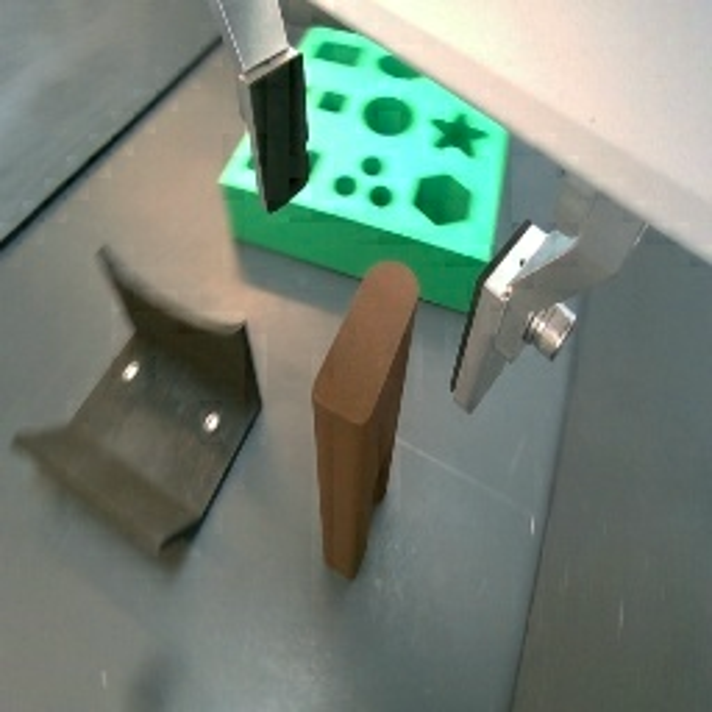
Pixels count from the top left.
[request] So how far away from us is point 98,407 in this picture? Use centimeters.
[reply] I'd say 32.0cm.
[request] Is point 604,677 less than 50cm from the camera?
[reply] Yes.
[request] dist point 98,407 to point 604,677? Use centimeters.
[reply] Best guess: 34.3cm.
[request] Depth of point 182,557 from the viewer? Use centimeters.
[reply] Depth: 27.9cm.
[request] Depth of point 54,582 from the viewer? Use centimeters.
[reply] It's about 27.1cm away.
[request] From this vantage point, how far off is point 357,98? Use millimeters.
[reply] It's 430mm away.
